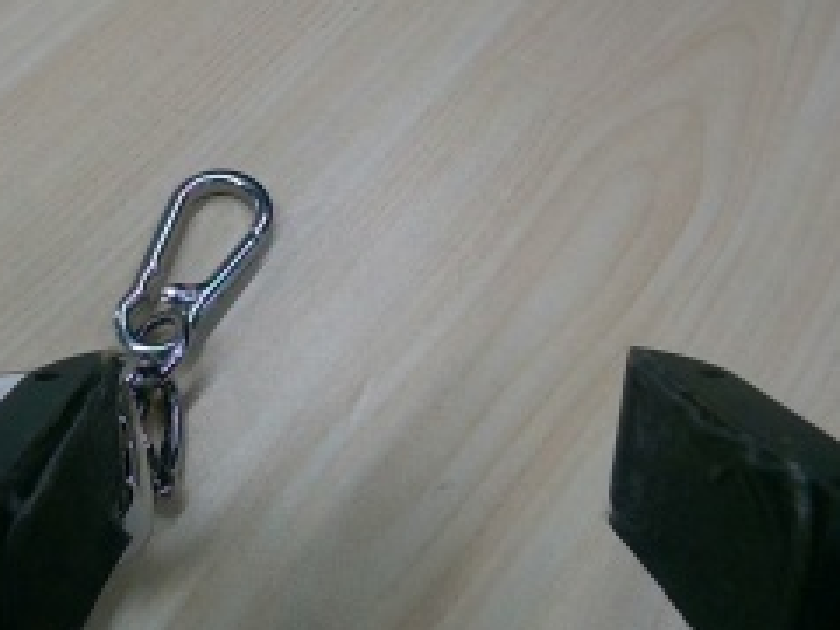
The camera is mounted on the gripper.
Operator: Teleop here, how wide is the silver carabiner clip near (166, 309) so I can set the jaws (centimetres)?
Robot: I'd say 1.8 cm.
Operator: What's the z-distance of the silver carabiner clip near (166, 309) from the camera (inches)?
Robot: 5.8 in, roughly.
